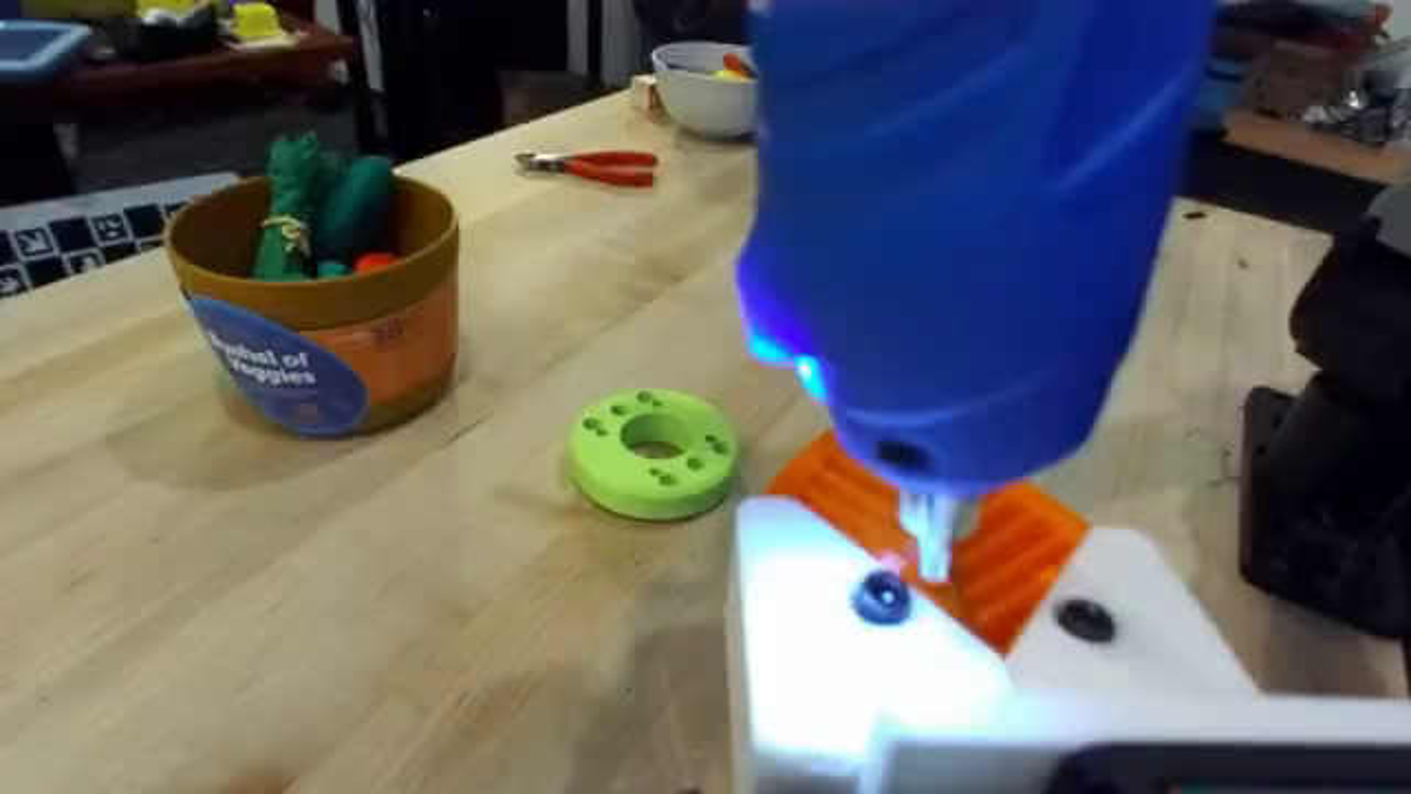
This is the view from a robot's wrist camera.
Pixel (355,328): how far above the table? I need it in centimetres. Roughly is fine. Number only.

7

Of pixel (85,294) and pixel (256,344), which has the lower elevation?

pixel (85,294)

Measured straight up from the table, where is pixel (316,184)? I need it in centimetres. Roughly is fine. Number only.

10

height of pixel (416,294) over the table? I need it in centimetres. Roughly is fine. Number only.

8

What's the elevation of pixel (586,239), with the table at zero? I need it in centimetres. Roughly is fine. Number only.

0

